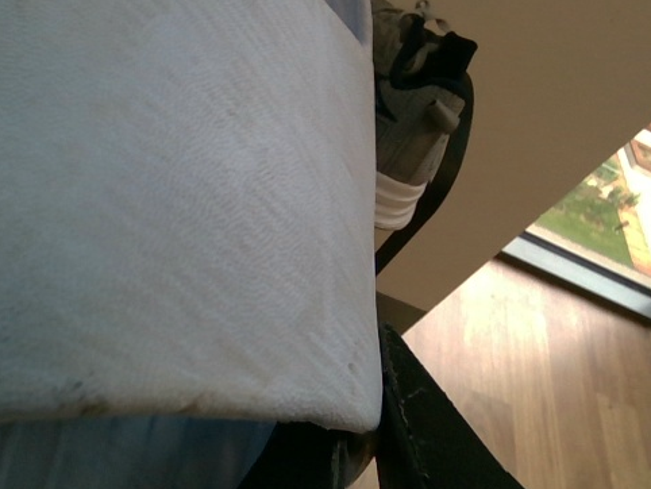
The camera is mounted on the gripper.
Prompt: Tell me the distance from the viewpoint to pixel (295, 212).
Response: 7.1 centimeters

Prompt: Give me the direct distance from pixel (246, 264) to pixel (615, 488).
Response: 110.8 centimeters

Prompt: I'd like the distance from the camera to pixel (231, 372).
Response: 6.4 centimeters

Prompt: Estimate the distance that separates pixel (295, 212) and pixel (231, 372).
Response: 2.2 centimeters

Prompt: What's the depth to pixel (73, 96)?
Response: 6.2 centimeters

